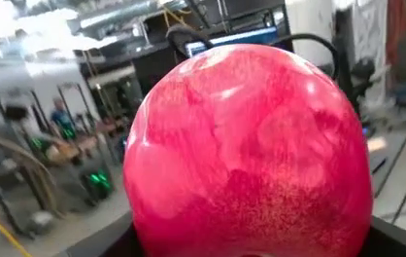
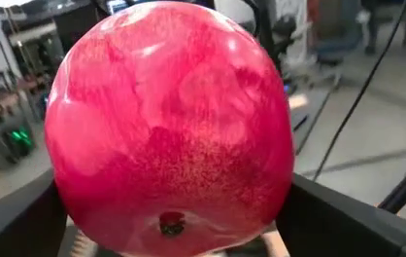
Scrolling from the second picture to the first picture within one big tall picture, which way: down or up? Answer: up
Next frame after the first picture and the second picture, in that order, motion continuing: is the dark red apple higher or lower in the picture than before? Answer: higher
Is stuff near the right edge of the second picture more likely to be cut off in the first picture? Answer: yes
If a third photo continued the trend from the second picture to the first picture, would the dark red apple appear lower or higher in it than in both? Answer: lower
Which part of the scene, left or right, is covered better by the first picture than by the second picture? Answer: left
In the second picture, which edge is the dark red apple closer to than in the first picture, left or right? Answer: left
